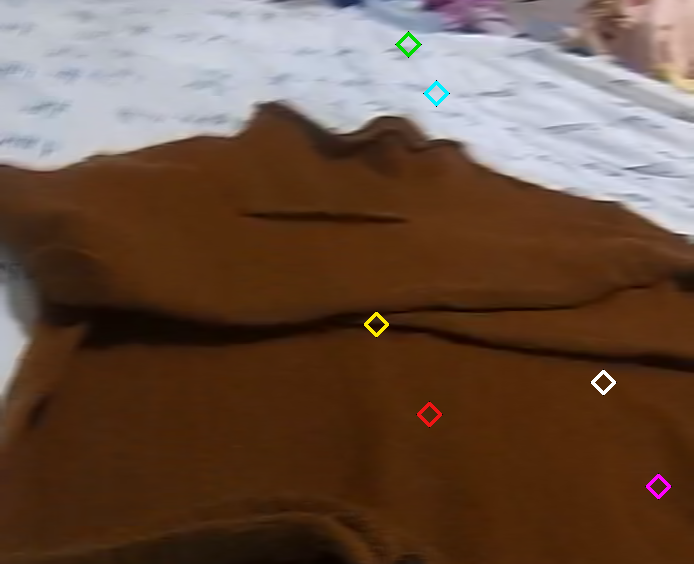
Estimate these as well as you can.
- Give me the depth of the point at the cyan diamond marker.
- 27.5 inches
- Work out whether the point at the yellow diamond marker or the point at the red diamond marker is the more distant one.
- the point at the yellow diamond marker
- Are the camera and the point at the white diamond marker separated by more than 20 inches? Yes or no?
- no
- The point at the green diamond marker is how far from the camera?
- 30.0 inches
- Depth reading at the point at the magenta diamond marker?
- 11.3 inches
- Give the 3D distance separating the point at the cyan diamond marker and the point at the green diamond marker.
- 3.7 inches
